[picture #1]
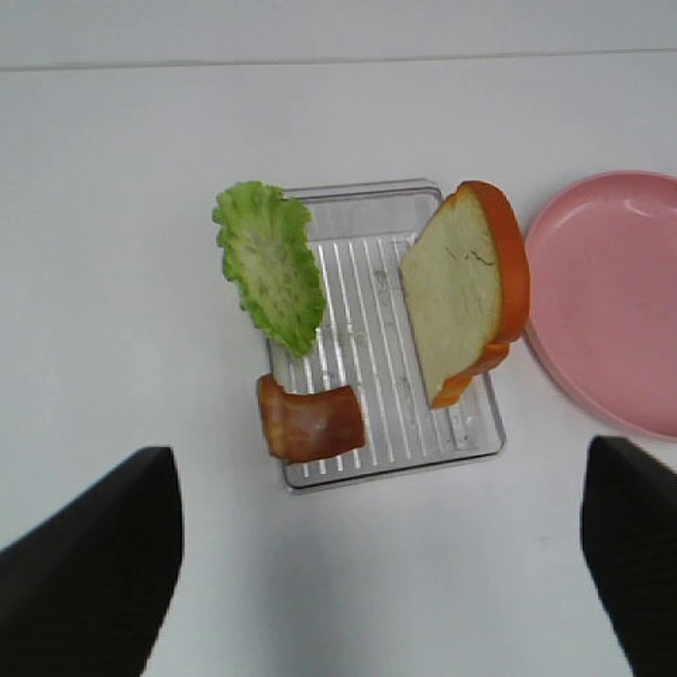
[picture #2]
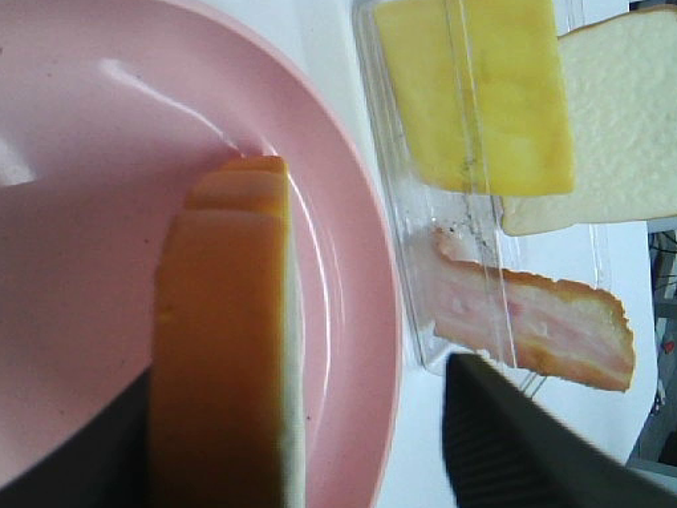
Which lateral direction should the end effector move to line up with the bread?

right

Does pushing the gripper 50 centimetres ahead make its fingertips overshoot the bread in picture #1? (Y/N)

Y

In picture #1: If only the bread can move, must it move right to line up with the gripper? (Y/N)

N

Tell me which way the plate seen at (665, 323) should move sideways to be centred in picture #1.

left

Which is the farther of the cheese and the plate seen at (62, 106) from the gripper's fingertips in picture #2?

the cheese

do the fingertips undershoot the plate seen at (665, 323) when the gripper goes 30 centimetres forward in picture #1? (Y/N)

Y

